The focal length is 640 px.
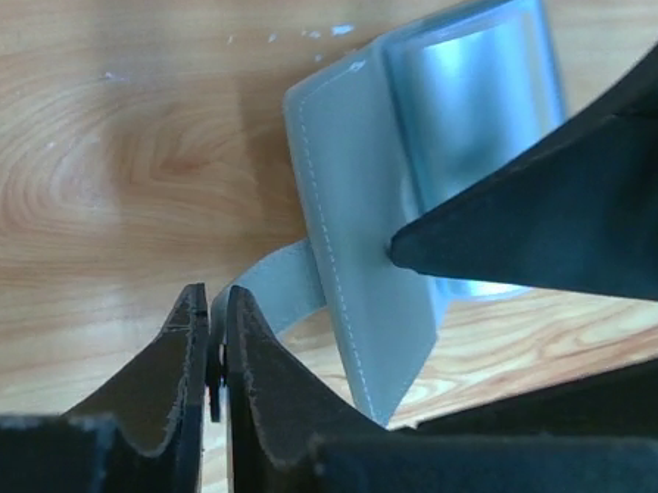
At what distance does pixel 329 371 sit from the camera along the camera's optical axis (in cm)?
23.3

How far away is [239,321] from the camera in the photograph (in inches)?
4.70

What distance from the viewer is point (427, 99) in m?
0.22

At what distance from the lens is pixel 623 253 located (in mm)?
184

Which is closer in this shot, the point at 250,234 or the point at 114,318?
the point at 114,318

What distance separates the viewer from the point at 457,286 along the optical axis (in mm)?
241

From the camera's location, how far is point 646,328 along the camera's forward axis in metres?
0.34

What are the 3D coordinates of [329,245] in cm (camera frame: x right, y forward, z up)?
(-0.1, 17.1, 0.0)

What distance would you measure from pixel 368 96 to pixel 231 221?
0.188ft

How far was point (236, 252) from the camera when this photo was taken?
20.3 centimetres

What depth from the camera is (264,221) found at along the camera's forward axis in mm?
207

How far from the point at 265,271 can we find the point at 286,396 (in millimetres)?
82

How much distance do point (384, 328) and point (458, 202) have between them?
43mm

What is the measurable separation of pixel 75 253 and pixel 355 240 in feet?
0.26

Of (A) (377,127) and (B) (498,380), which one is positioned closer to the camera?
(A) (377,127)

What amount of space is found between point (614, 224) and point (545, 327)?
0.13 m

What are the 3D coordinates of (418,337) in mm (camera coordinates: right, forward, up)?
(28, 213, -29)

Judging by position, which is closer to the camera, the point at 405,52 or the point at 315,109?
the point at 315,109

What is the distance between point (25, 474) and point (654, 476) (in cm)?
3.1

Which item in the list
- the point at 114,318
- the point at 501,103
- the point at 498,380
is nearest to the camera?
the point at 114,318

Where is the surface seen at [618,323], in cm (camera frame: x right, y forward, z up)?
(13.4, 32.6, -3.6)

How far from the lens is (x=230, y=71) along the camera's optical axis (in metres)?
0.19

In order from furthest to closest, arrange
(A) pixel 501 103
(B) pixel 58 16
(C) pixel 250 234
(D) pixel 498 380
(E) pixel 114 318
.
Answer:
(D) pixel 498 380 → (A) pixel 501 103 → (C) pixel 250 234 → (E) pixel 114 318 → (B) pixel 58 16
